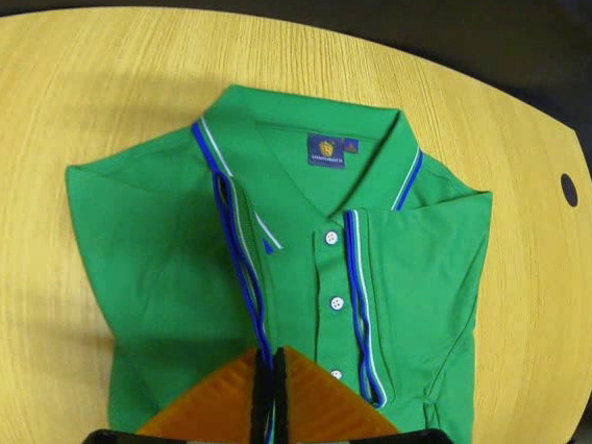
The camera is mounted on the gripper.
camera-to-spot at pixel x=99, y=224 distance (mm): 163
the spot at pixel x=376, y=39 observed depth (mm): 279
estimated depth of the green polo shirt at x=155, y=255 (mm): 170
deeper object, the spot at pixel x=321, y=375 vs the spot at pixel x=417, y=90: spot at pixel x=417, y=90
